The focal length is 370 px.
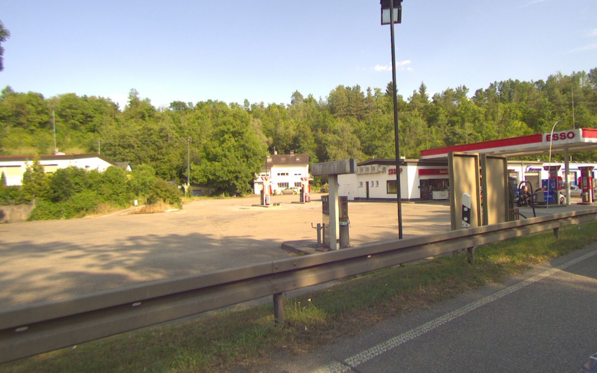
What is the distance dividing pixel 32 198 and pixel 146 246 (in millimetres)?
35577

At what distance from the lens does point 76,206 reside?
127 ft

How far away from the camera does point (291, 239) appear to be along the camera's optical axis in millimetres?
12215

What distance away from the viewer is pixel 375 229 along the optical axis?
50.4ft

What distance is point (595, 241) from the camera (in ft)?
27.2

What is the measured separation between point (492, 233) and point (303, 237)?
7924 millimetres

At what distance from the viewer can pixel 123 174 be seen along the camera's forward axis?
4504cm

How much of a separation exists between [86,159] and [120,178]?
1449 cm

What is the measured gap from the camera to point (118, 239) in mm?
14777

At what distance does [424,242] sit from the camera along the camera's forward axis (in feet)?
38.5

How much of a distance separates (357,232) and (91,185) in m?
39.6

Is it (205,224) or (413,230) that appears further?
(205,224)

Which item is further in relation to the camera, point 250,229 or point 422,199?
point 422,199

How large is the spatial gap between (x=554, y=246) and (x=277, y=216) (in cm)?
1762

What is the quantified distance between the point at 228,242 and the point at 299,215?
11.2m

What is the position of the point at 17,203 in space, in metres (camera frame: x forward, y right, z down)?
(39.87, -29.91, 1.70)

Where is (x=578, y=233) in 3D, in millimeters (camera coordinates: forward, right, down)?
(9094, 7051, 1150)

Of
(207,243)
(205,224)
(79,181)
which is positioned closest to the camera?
(207,243)

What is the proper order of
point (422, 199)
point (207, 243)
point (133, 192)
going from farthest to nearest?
point (133, 192), point (422, 199), point (207, 243)

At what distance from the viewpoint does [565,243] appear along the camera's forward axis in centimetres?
785

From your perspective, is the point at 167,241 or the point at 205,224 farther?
the point at 205,224

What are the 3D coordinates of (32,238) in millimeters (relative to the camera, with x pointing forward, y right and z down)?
(15917, -11285, 2107)

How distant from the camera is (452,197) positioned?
294 inches
